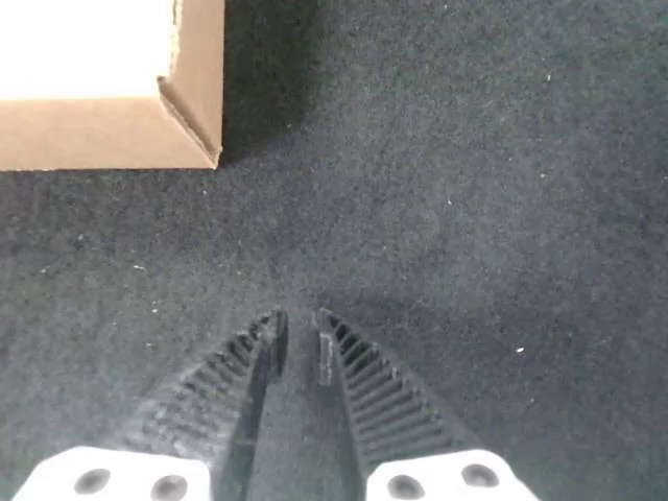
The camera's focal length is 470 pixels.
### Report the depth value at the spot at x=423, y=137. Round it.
15 cm.

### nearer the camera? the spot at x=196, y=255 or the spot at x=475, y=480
The spot at x=475, y=480.

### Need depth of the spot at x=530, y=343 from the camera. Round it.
14 cm.

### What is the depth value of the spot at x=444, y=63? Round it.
15 cm.

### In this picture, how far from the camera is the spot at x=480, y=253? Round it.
14 cm.

